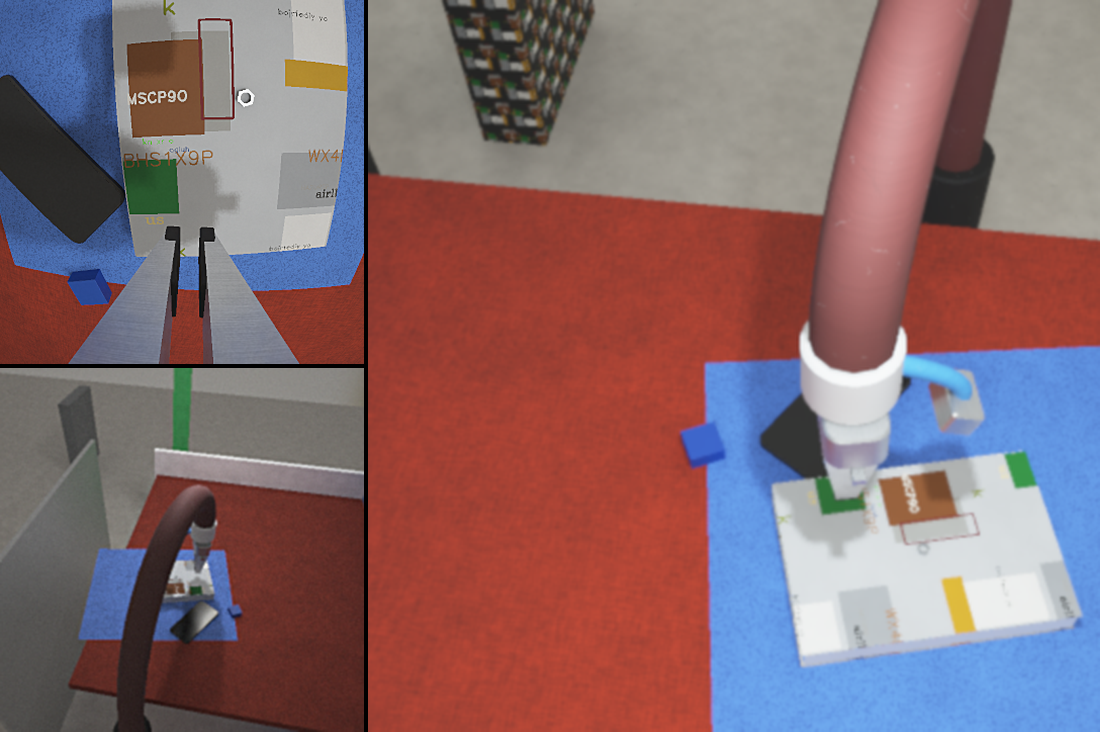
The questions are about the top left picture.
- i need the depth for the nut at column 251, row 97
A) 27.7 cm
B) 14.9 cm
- B) 14.9 cm
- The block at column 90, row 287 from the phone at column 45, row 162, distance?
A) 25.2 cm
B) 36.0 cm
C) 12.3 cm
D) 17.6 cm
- C) 12.3 cm
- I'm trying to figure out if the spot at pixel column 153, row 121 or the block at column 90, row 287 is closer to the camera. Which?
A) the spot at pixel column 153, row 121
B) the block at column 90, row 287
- A) the spot at pixel column 153, row 121
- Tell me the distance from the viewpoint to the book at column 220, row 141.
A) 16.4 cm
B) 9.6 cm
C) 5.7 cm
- A) 16.4 cm
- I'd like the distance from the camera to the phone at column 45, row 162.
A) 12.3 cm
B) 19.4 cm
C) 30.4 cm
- B) 19.4 cm
